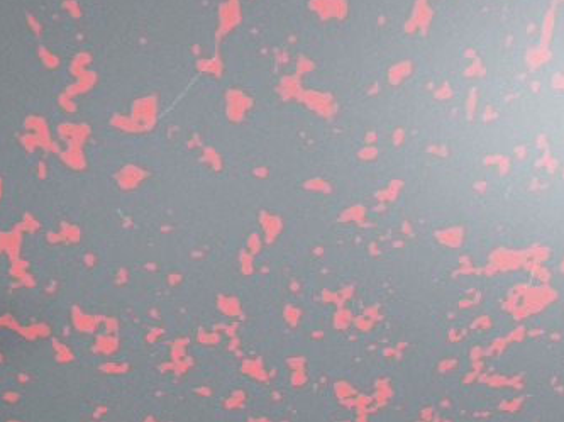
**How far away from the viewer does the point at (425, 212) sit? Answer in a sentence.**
It's 0.178 m away.

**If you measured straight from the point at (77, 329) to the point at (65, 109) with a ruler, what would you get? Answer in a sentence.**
I get 0.084 m.

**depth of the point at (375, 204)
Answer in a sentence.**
I'd estimate 0.174 m.

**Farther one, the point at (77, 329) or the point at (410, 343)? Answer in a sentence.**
The point at (410, 343) is more distant.

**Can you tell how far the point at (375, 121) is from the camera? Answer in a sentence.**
The camera is 0.166 m from the point at (375, 121).

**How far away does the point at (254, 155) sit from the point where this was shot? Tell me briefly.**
0.161 m or so.

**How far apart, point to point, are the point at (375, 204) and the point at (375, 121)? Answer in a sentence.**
The distance is about 0.029 m.

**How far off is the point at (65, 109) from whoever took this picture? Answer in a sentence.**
That's 0.145 m.

